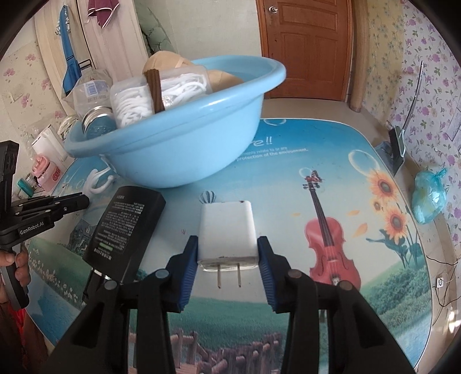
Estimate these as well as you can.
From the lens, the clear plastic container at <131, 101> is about 9.9 centimetres away.
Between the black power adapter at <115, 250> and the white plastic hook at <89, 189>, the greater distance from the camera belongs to the white plastic hook.
